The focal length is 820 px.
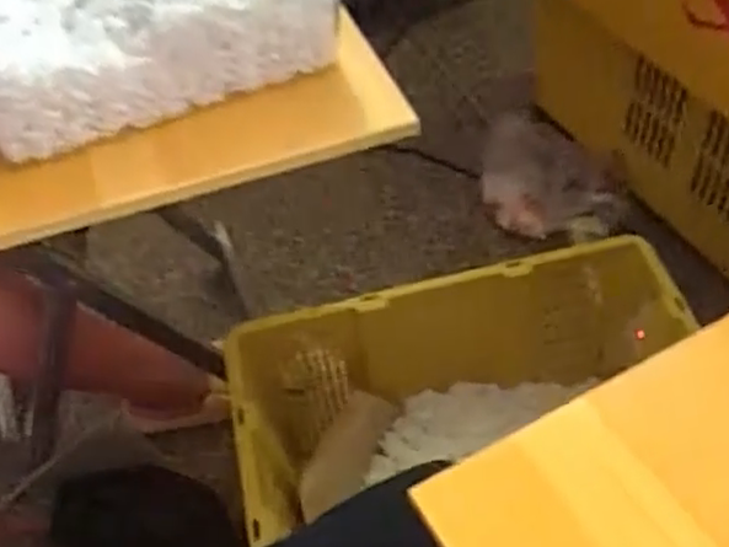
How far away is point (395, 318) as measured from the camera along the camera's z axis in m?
0.889

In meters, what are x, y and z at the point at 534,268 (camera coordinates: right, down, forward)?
(0.187, -0.005, 0.884)

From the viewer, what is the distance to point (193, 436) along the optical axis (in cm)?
107.8

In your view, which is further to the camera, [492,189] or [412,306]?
[492,189]

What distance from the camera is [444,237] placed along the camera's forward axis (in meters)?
1.329

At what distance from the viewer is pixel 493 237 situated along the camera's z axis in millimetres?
1291

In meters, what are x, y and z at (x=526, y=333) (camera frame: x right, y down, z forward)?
(0.189, 0.070, 0.928)

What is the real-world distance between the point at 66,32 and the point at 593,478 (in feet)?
1.482

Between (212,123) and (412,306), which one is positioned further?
(412,306)

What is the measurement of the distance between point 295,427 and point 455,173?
1.838ft

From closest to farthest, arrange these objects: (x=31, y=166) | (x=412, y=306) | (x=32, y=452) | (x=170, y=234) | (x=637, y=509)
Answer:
(x=637, y=509)
(x=31, y=166)
(x=412, y=306)
(x=32, y=452)
(x=170, y=234)

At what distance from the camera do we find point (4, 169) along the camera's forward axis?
0.592 m

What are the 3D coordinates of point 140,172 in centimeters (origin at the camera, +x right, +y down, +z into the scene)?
(-14.6, -6.5, 57.6)

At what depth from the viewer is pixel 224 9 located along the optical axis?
591 mm

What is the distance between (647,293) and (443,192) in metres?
0.472

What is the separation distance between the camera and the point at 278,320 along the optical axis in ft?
2.815

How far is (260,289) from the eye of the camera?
131.1 cm

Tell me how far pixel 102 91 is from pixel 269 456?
45.8cm

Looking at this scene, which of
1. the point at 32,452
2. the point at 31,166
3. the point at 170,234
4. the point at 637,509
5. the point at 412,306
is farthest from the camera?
the point at 170,234

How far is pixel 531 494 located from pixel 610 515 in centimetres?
4.0

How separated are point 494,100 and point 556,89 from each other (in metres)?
0.110

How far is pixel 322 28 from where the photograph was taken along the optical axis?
63.3 cm

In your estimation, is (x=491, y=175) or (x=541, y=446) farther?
(x=491, y=175)
